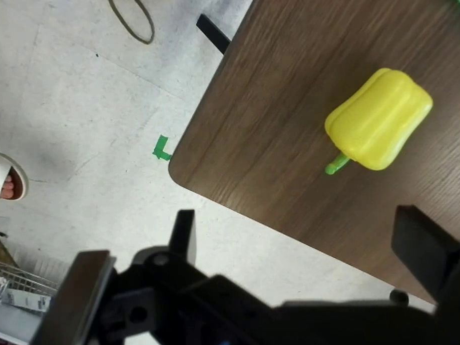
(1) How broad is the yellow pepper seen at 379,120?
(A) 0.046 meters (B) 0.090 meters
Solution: A
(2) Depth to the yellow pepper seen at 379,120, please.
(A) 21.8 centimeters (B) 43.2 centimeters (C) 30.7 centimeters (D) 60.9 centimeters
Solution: A
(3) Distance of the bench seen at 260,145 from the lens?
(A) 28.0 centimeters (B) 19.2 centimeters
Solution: A
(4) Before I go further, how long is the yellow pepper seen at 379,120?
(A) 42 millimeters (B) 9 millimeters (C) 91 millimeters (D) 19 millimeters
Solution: C
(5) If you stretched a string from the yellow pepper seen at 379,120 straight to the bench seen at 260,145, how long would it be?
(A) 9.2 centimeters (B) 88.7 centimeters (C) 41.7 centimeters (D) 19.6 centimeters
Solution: A
